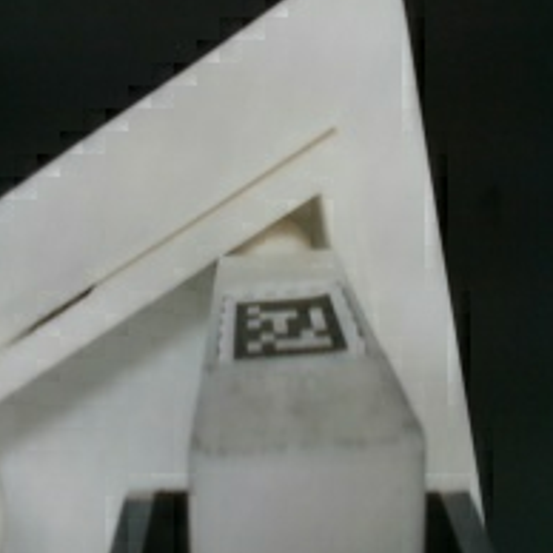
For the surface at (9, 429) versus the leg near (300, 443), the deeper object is the surface at (9, 429).
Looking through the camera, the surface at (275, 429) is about 6.2 cm away.
